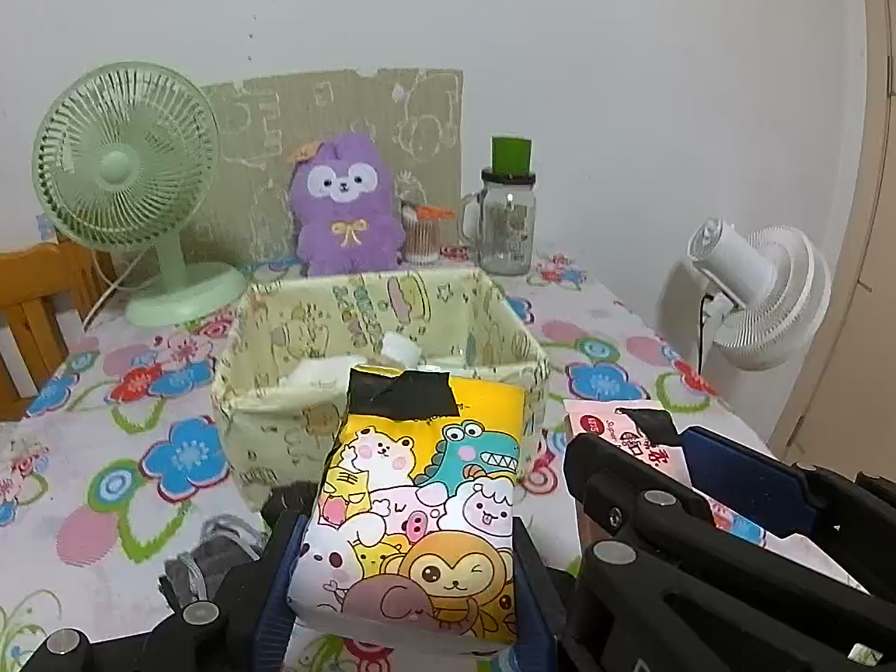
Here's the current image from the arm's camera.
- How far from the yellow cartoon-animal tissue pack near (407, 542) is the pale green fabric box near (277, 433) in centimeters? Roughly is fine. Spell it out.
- eighteen centimetres
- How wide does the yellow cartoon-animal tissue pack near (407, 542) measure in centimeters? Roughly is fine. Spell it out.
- five centimetres
